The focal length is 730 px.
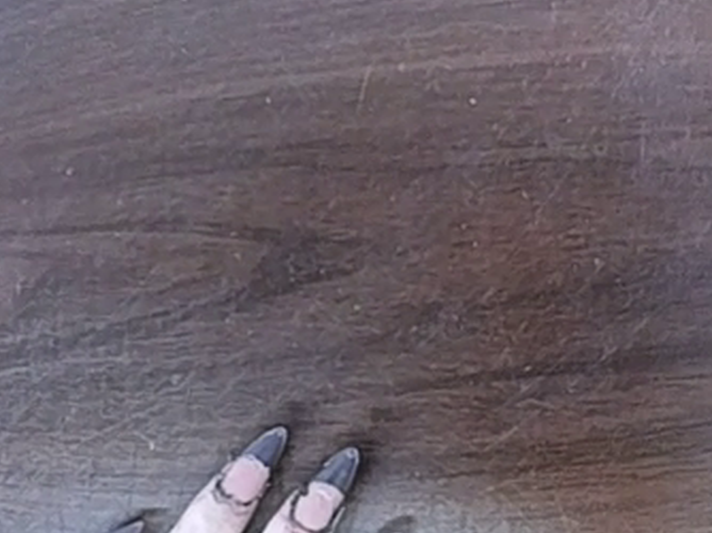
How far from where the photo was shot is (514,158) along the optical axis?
172 mm

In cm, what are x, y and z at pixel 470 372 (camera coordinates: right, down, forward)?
(2.7, 2.5, 17.0)

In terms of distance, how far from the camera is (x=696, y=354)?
0.157 m

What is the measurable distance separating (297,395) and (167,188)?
2.64 inches

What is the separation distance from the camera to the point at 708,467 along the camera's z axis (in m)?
0.153

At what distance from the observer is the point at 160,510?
185 mm

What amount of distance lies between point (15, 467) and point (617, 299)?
6.96 inches

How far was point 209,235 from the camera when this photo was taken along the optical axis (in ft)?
0.623

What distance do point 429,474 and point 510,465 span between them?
2.0 cm

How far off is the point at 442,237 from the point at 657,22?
79mm

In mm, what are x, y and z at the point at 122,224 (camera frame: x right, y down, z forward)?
(-66, -11, 197)

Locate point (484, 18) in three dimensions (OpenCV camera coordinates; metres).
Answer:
(0.034, -0.064, 0.178)

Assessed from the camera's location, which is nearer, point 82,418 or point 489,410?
point 489,410

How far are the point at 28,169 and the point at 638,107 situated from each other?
0.177 m

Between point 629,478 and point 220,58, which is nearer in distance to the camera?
point 629,478

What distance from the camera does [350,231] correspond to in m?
0.181

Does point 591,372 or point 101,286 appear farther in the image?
point 101,286

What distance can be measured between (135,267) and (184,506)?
2.62 inches

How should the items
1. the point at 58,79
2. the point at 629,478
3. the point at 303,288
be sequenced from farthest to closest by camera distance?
the point at 58,79
the point at 303,288
the point at 629,478

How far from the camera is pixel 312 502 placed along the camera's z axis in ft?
0.511

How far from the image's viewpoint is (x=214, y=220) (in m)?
0.190

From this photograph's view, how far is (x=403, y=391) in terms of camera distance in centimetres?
17.3

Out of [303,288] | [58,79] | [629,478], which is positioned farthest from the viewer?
[58,79]
